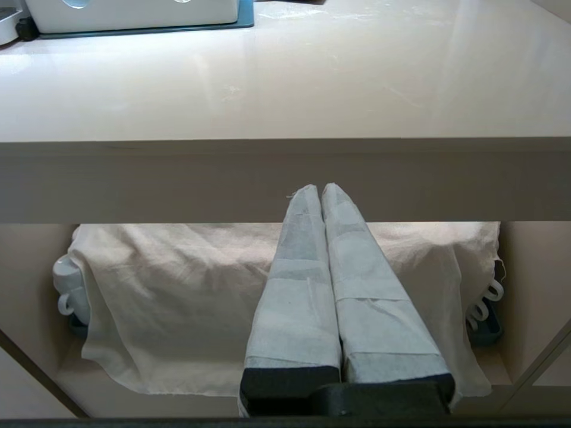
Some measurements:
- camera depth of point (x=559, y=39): 47cm
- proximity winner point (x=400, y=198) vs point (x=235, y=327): point (x=400, y=198)
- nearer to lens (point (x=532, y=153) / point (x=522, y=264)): point (x=532, y=153)
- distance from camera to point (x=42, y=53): 50cm
